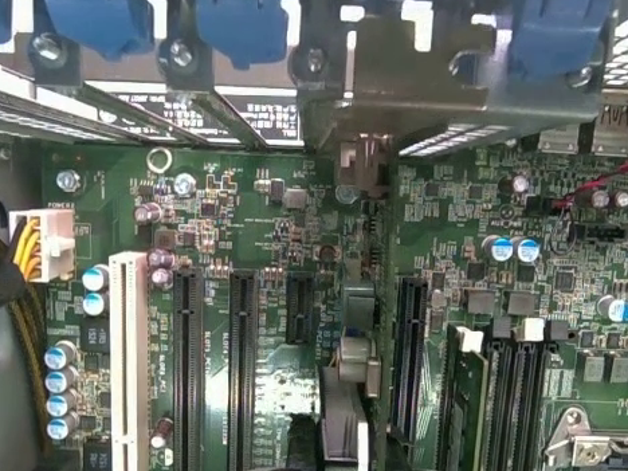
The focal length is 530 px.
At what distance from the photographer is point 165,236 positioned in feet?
0.64

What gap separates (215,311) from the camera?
19.6 cm

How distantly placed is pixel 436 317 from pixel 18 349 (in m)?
0.15

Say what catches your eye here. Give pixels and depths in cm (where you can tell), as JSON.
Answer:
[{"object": "green motherboard", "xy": [254, 348], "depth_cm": 19.7}, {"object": "gpu", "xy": [344, 448]}, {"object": "narrow green memory stick", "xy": [468, 407], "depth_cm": 18.3}]

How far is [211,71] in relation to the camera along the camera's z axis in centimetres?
8.4

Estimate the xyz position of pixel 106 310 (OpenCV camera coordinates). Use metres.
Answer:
(-0.076, 0.028, 0.194)

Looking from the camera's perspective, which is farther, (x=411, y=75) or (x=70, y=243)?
(x=70, y=243)

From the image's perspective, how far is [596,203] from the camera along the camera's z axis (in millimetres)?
184

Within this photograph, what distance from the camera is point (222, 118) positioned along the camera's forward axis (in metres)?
0.12

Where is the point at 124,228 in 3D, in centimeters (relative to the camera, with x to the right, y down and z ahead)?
(-6.9, -0.2, 19.4)

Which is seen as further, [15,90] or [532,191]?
[532,191]

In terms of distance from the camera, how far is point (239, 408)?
7.80 inches

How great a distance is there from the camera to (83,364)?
7.72 inches

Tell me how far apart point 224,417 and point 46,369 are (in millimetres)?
70

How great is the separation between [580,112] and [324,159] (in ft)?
0.37

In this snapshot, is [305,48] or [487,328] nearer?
[305,48]

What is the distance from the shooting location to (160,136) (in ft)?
0.56

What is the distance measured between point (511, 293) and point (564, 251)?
2.5 cm
